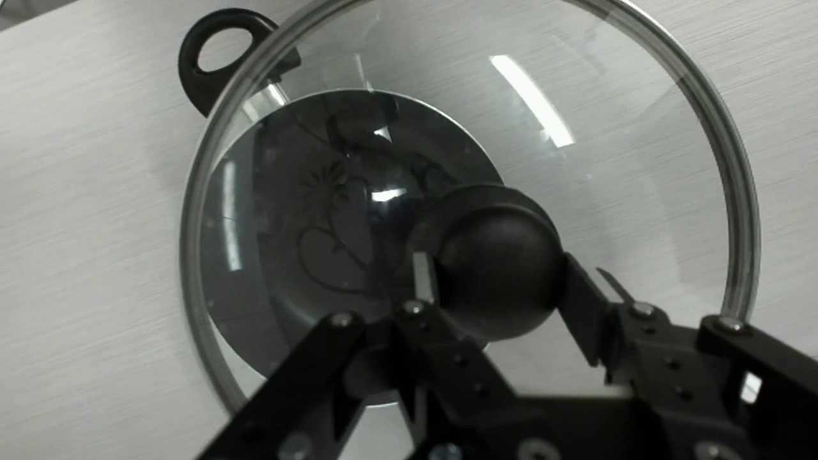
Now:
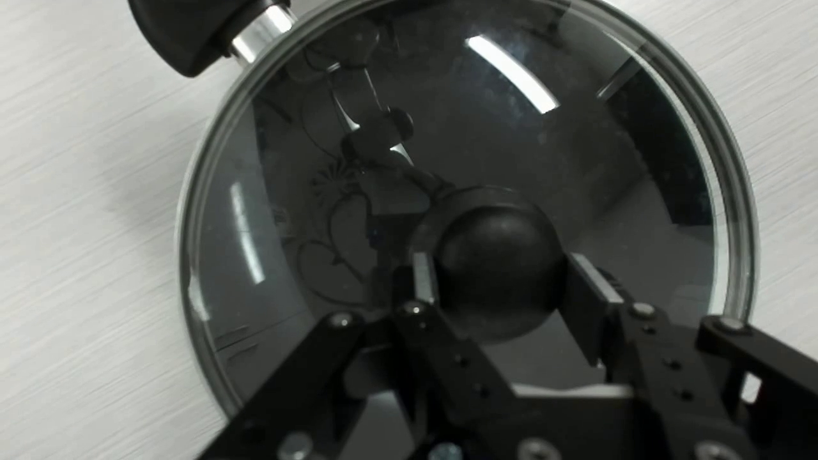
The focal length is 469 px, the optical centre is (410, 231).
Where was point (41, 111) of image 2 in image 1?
[108, 95]
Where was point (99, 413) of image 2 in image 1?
[131, 304]
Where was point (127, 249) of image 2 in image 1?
[159, 201]
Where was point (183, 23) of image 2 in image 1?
[211, 93]
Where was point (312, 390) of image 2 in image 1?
on the gripper
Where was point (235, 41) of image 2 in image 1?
[243, 106]
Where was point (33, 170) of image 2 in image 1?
[99, 136]
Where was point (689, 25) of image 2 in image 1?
[585, 109]
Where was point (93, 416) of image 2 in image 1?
[127, 305]
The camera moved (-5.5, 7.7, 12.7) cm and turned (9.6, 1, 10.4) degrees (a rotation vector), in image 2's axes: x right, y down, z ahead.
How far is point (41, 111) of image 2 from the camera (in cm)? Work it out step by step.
Same point in image 1: (108, 95)
Lens distortion: small
Corrected for the turn = (108, 95) rotated by (-9.6, -1, -10.4) degrees = (91, 231)
Shift in y = 231 − 111 = 120 px
Pixels from centre = 231 − 231 = 0 px
Depth = (focal length × move down − pixels from centre × move ahead) ÷ shift = (469 × 7.7 − 0 × 12.7) ÷ 120 = (3611.3 − 0) ÷ 120 = 3611.3 ÷ 120 = 30.1 cm
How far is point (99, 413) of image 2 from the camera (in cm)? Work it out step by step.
Same point in image 1: (131, 304)
Lens distortion: small
Corrected for the turn = (131, 304) rotated by (-9.6, -1, -10.4) degrees = (131, 442)
Shift in x = 131 − 99 = 32 px
Pixels from centre = 131 − 410 = -279 px
Depth = (focal length × move right − pixels from centre × move ahead) ÷ shift = (469 × (-5.5) − (-279) × 12.7) ÷ 32 = (-2579.5 − (-3543.3)) ÷ 32 = 963.8 ÷ 32 = 30.1 cm
